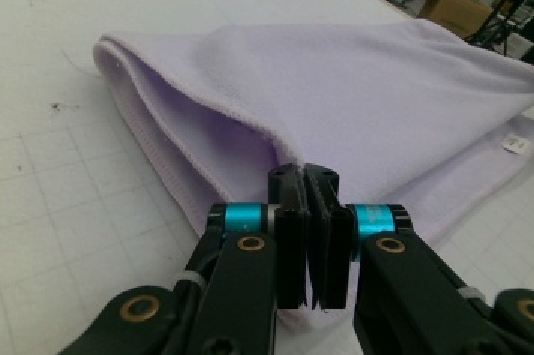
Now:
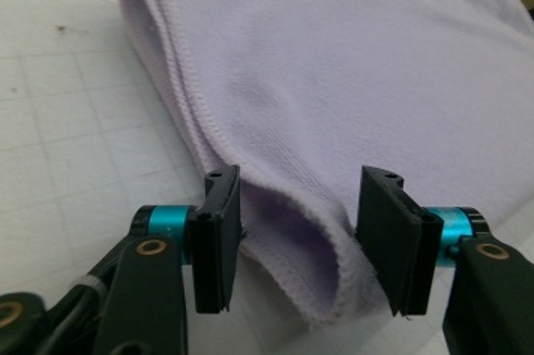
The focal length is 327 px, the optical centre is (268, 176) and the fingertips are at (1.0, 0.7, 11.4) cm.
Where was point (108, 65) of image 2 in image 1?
[100, 135]
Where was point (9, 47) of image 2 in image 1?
[12, 128]
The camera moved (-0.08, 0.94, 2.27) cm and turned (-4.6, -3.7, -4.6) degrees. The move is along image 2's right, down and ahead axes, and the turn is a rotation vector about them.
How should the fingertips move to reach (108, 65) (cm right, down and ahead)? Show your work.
Same point in image 1: (100, 135)
Lens distortion: small
Without the rotation = (100, 135) rotated by (4.6, 3.7, 4.6) degrees = (128, 97)
Shift in y = 97 − 65 = 32 px
Pixels from centre = 97 − 176 = -79 px
Depth = (focal length × move down − pixels from centre × move ahead) / shift = (327 × 0.94 − (-79) × 2.27) / 32 = (307.38 − (-179.33)) / 32 = 486.71 / 32 = 15.2 cm
Right of the camera = (x − centre x) × depth / focal length = (108 − 268) × 15.2 / 327 = -7.4 cm
Down from the camera = (y − centre y) × depth / focal length = (65 − 176) × 15.2 / 327 = -5.2 cm
From the fingertips = (right, down, depth) − fingertips = (-7.4, -5.2, 15.2) − (1.0, 0.7, 11.4) = (-8.4, -5.9, 3.8) cm
Between the fingers? no
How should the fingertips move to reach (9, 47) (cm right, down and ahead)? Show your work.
Same point in image 1: (12, 128)
Lens distortion: small
Without the rotation = (12, 128) rotated by (4.6, 3.7, 4.6) degrees = (46, 85)
Shift in y = 85 − 47 = 38 px
Pixels from centre = 85 − 176 = -91 px
Depth = (focal length × move down − pixels from centre × move ahead) / shift = (327 × 0.94 − (-91) × 2.27) / 38 = (307.38 − (-206.57)) / 38 = 513.95 / 38 = 13.5 cm
Right of the camera = (x − centre x) × depth / focal length = (9 − 268) × 13.5 / 327 = -10.7 cm
Down from the camera = (y − centre y) × depth / focal length = (47 − 176) × 13.5 / 327 = -5.3 cm
From the fingertips = (right, down, depth) − fingertips = (-10.7, -5.3, 13.5) − (1.0, 0.7, 11.4) = (-11.7, -6.0, 2.1) cm
Between the fingers? no
